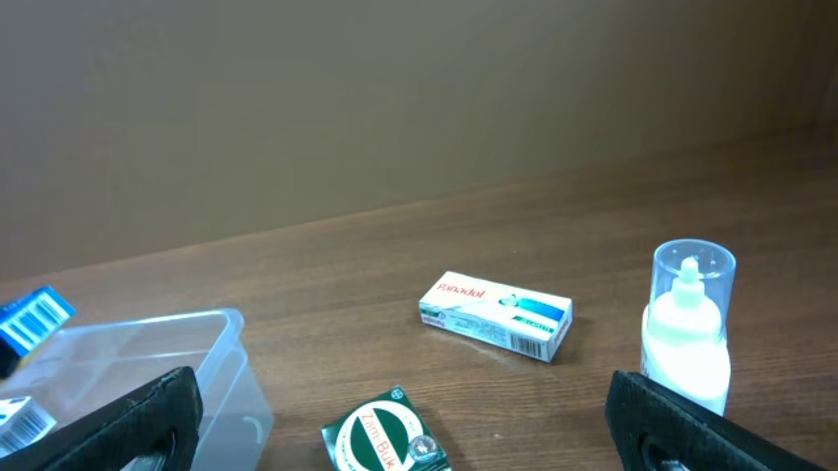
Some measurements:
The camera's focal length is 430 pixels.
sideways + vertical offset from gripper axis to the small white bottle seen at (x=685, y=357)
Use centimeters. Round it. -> 12 centimetres right, 5 centimetres down
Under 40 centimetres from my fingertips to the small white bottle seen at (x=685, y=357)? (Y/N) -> Y
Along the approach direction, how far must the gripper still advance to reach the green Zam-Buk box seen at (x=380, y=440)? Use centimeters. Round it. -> Around 11 centimetres
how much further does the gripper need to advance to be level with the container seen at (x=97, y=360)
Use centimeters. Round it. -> Around 20 centimetres
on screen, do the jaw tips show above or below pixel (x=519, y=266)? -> Below
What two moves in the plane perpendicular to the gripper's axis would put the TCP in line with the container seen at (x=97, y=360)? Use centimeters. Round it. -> 26 centimetres left, 17 centimetres down
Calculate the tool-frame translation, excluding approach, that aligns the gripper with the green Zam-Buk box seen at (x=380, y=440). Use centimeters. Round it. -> 2 centimetres left, 15 centimetres down
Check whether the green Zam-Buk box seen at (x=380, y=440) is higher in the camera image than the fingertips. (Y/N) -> N
